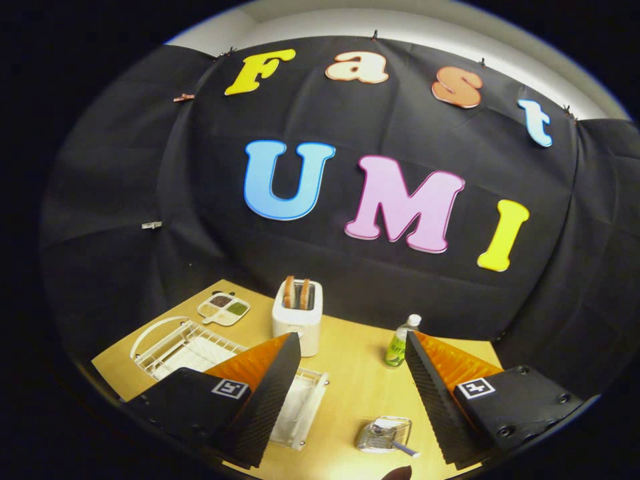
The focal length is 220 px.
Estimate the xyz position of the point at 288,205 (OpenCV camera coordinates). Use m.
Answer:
(-0.110, -0.135, 0.729)

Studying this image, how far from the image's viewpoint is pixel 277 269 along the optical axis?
0.799m

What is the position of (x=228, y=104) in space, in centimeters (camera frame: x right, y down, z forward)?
(-42.9, -66.1, 69.9)

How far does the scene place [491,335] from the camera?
0.667 meters

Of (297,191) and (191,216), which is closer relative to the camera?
(297,191)

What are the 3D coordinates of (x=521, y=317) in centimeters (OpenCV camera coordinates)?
(89.2, 40.6, 61.0)

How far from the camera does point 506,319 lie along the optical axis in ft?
2.083

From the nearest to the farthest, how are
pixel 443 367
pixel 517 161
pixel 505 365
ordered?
1. pixel 443 367
2. pixel 517 161
3. pixel 505 365

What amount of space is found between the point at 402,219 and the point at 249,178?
56.0 centimetres

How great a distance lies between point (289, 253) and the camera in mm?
770

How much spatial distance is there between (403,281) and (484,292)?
0.344 m

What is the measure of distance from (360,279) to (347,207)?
0.284 meters

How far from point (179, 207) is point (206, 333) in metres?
0.628

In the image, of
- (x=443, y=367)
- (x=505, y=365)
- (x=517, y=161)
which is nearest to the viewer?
(x=443, y=367)

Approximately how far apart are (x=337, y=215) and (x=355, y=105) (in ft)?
1.474

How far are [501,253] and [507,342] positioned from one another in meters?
0.556

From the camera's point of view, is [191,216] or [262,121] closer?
[262,121]

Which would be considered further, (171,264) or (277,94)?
(171,264)

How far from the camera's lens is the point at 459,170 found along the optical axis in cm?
57.8

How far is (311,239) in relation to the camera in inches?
29.06

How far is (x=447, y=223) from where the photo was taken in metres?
0.624

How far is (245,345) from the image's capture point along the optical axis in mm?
512

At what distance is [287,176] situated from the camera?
2.328 ft
